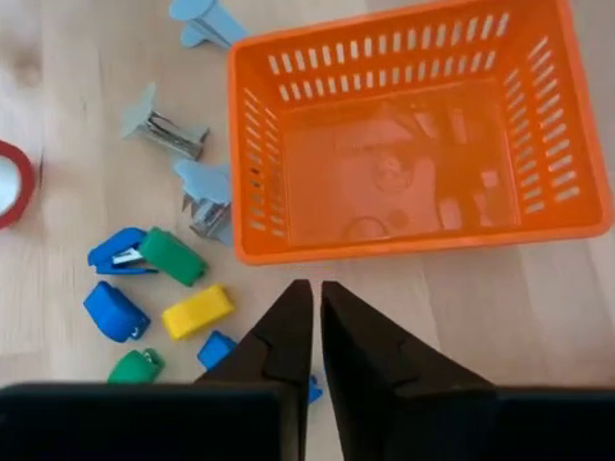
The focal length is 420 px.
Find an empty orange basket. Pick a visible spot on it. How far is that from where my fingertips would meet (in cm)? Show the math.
Where the fingertips would meet: at (320, 300), depth ≈ 10.9 cm
Empty orange basket: at (423, 141), depth ≈ 23.1 cm
Forward = object depth - fingertip depth = 23.1 - 10.9 = 12.2 cm
Right of the fingertips ≈ 6.9 cm
Down from the fingertips ≈ -6.8 cm
Straight-line distance = sqrt(forward^2 + right^2 + down^2) = sqrt(12.2^2 + 6.9^2 + (-6.8)^2) = 15.6 cm
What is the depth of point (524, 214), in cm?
20.8
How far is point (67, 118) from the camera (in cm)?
29.1
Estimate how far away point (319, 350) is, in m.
0.226
